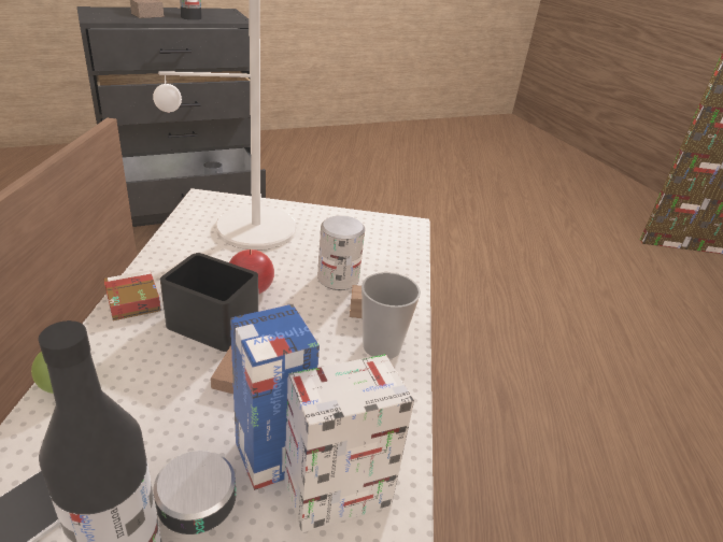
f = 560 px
The z-distance from the camera to the ball at (167, 98) is 85.7 cm.
From where the picture was taken, the surface at (197, 522) is about 56.3 cm away.
The cup at (385, 318) appears at a camera distance of 77.3 cm.
Looking through the camera, the box at (266, 384) is about 54.2 cm away.
Along the camera's viewing axis, the surface at (221, 510) is 57.5 cm out.
The distance from the camera to the surface at (31, 486) is 59.3 cm.
When the surface at (217, 414) and the surface at (215, 279) are compared by distance to the camera, the closer is the surface at (217, 414).
